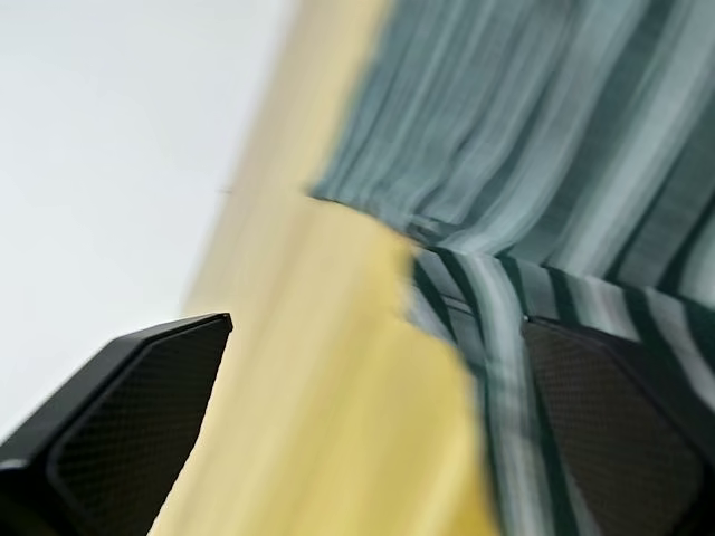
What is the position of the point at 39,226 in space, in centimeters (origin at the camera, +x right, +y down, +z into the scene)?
(-55.3, -11.0, 57.5)

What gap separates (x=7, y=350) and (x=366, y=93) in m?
0.77

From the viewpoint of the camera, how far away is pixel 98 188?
23.71 inches

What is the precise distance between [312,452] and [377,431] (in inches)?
2.59

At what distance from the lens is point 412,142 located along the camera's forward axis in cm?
25.6

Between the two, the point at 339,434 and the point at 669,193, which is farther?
the point at 339,434

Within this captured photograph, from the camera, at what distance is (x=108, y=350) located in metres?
0.06

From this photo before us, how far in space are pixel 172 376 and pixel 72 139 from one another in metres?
0.71

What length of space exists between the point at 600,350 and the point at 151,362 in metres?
0.09

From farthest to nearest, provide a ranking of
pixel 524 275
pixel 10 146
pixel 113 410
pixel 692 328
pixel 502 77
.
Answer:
pixel 10 146, pixel 502 77, pixel 524 275, pixel 692 328, pixel 113 410

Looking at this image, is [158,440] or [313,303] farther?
[313,303]

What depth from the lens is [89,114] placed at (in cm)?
56.1

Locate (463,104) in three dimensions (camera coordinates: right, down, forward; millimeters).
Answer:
(67, -124, 225)

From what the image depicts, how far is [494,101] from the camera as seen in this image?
206 millimetres

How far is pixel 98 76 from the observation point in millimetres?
550

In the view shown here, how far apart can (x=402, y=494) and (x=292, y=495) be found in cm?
10.4

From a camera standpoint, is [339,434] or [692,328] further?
[339,434]

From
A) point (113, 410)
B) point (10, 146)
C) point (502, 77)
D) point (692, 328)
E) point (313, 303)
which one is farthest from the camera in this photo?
point (10, 146)

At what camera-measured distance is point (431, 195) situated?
8.78 inches

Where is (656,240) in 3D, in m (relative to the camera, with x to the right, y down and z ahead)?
(0.105, -0.018, 0.121)

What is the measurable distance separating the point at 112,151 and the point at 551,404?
75.6cm

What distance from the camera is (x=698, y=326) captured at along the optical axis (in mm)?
104

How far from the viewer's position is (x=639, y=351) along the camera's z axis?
0.06m
